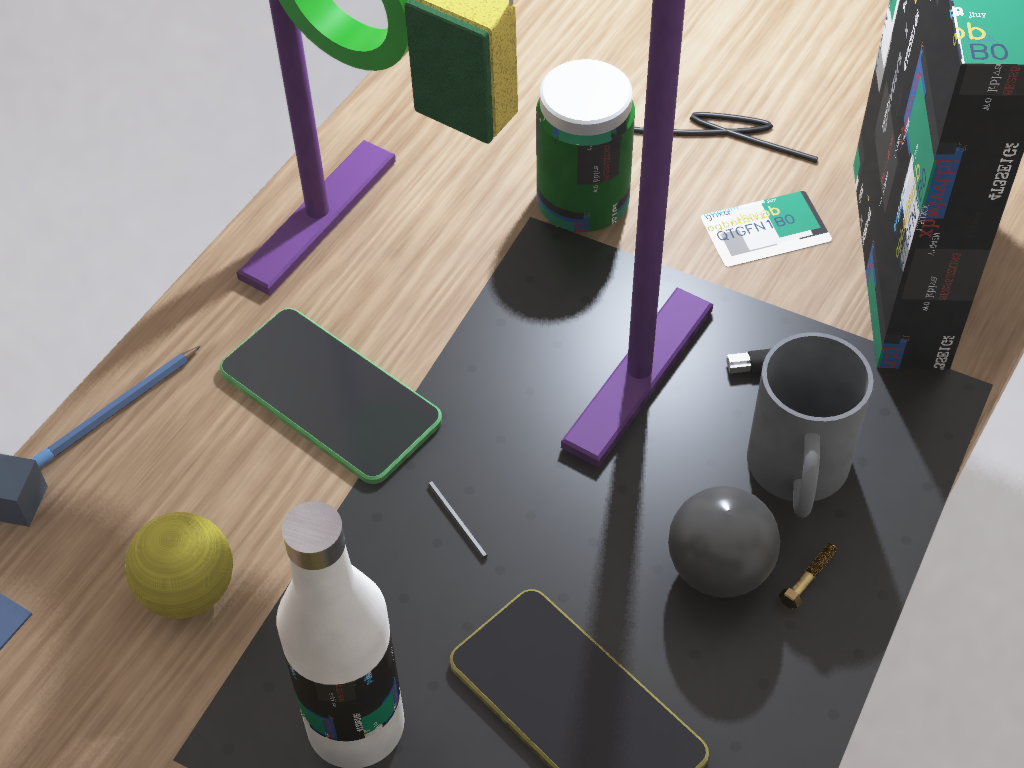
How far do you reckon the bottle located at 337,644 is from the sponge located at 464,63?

13.5 inches

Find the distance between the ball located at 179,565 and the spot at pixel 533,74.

21.4 inches

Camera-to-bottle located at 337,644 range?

33.7 inches

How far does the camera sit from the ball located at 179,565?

38.9 inches

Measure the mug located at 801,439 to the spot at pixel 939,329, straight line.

6.1 inches

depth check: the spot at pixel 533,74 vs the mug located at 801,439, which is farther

the spot at pixel 533,74

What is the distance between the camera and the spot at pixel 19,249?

95.9 inches

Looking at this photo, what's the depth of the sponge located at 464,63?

37.3 inches

